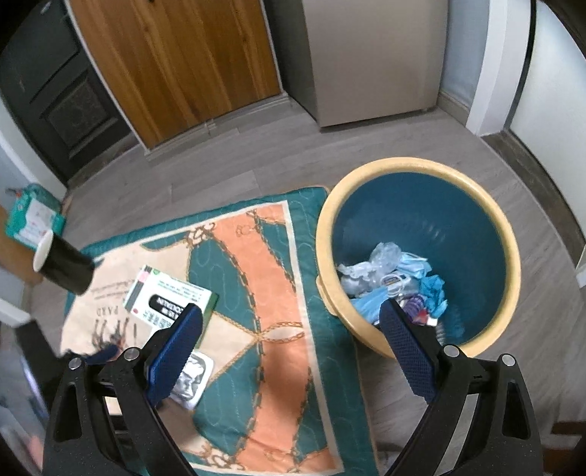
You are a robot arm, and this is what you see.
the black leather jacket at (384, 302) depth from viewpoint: can't see any black leather jacket
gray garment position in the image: gray garment not found
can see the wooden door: true
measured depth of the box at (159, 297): 24 cm
